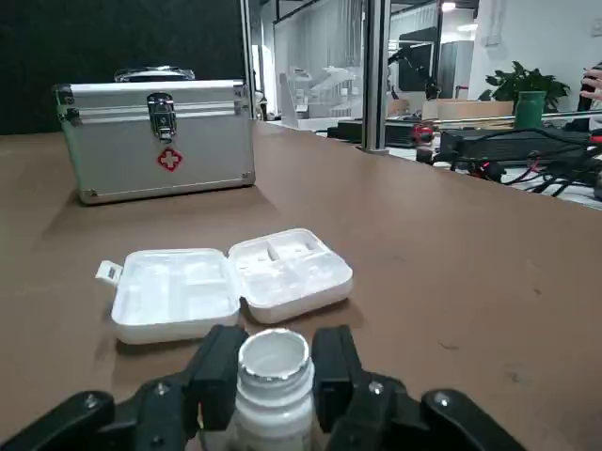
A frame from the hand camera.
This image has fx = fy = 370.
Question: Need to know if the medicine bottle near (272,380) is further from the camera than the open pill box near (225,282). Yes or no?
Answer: no

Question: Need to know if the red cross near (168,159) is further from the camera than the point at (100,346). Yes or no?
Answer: yes

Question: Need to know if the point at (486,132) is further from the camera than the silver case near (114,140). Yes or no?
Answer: yes

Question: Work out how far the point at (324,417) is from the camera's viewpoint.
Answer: 11.3 centimetres.

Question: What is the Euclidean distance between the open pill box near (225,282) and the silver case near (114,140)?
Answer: roughly 33.1 centimetres

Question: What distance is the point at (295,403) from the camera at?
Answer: Its depth is about 11.7 centimetres.

